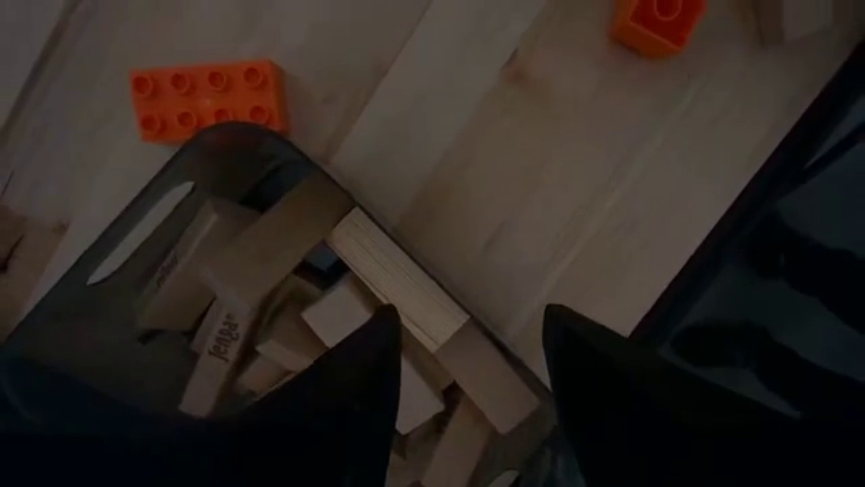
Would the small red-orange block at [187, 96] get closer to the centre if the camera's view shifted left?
yes
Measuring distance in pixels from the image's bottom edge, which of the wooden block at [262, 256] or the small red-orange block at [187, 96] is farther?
the small red-orange block
